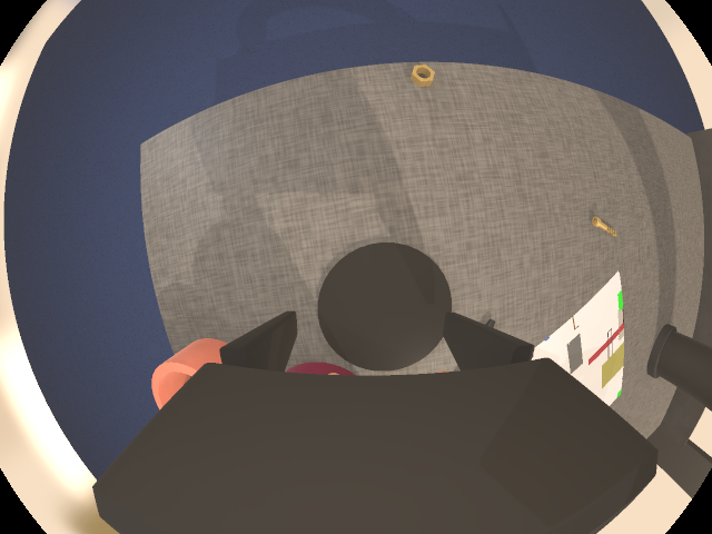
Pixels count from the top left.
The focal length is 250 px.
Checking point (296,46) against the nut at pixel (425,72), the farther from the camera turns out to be point (296,46).
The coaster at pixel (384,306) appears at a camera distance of 17.3 cm.
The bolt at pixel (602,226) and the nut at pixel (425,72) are 20.9 cm apart.
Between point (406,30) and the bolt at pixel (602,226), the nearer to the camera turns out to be the bolt at pixel (602,226).
